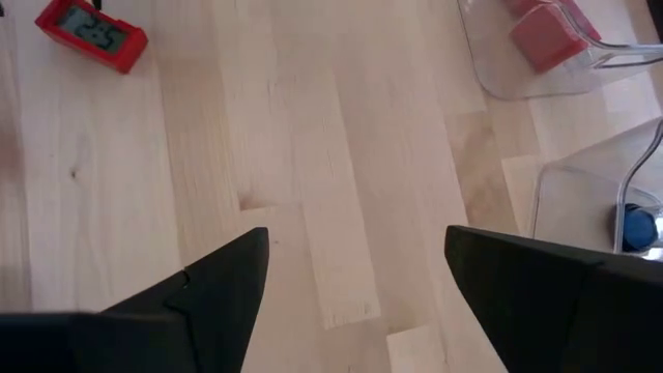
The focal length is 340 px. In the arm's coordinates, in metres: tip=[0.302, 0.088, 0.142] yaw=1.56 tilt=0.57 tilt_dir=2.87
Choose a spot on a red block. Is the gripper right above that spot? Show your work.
Red block: pixel (546, 39)
Going straight down, the gripper lands at: (311, 248)
Offset right in the picture ≈ 0.214 m
Offset up in the picture ≈ 0.188 m
Picture right, in the arm's axes = (cos(yaw), sin(yaw)) = (cos(1.56), sin(1.56)) = (0.011, 1.000)
Picture up, in the arm's axes = (-sin(yaw), cos(yaw)) = (-1.000, 0.011)
Move = offset right × picture right + offset up × picture up = 0.214 × (0.011, 1.000) + 0.188 × (-1.000, 0.011) = (-0.186, 0.216) m
New position = tip + move = (0.302, 0.088) + (-0.186, 0.216) = (0.116, 0.304) m
Distance to move = √((-0.186)² + 0.216²) = 0.285 m
Lined up (within 0.02 m)? 0.285 ≥ 0.02, so no
